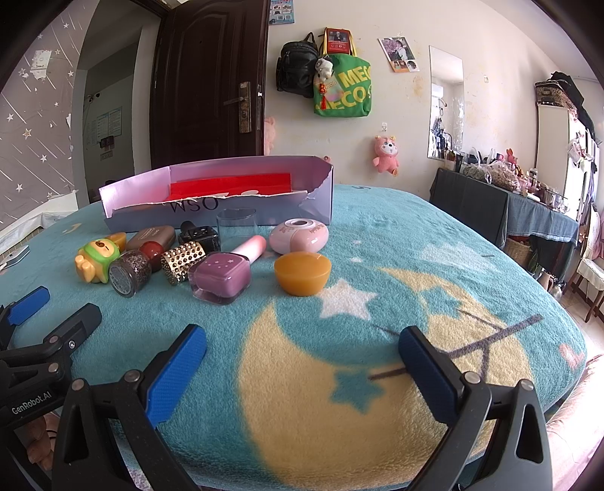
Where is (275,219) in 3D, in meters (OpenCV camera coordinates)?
(-0.031, -0.048, 0.254)

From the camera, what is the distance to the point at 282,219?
0.837 feet

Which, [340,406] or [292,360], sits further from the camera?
[292,360]

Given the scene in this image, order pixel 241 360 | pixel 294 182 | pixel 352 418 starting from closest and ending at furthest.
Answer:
1. pixel 352 418
2. pixel 241 360
3. pixel 294 182

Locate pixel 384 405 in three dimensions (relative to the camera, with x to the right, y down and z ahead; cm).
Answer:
(3.4, 6.0, 7.9)

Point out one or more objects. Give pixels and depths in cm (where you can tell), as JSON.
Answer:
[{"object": "clear plastic cup", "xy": [237, 225]}, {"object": "purple nail-polish bottle", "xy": [223, 278], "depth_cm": 13.3}, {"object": "pink round case", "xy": [300, 236], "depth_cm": 18.2}, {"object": "glitter jar", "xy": [130, 274], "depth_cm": 13.0}, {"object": "torn lilac cardboard box", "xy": [317, 204], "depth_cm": 24.6}, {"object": "gold studded cap", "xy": [181, 261], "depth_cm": 15.0}]

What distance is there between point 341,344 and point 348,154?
4.497 ft

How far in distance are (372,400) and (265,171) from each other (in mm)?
429

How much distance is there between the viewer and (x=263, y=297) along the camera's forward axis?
14.5cm

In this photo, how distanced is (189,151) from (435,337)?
52.88 inches

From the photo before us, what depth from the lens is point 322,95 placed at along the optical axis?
3.169 ft

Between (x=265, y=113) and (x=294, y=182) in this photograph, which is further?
(x=265, y=113)

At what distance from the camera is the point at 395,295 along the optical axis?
14.6cm

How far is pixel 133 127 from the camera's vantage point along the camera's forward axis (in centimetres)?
109.4

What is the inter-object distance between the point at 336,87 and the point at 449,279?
1.198 m

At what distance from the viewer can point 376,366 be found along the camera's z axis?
0.323 ft

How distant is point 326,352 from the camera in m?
0.107

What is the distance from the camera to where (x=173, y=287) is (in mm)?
149
